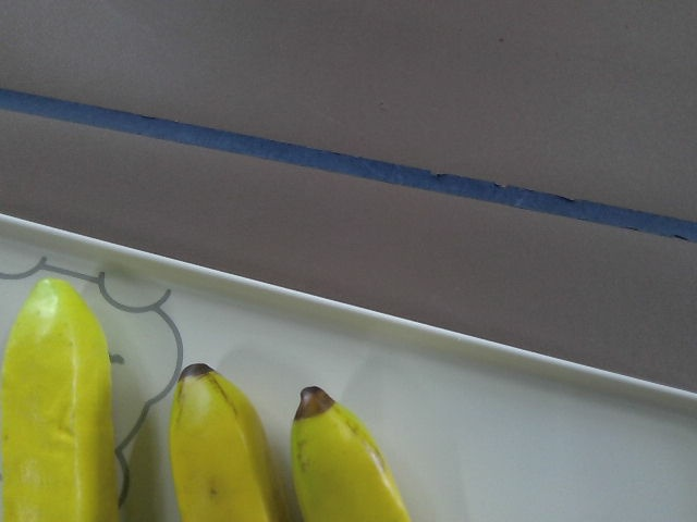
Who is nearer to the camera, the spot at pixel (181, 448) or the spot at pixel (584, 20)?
spot at pixel (181, 448)
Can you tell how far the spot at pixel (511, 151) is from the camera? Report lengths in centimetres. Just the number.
24.0
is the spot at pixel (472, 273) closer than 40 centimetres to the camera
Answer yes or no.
yes
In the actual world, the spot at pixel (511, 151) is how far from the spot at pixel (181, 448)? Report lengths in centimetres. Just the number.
18.9
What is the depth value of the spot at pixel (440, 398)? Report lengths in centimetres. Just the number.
21.2
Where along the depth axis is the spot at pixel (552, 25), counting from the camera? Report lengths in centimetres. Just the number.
25.6
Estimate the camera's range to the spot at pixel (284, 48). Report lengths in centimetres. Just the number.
24.5
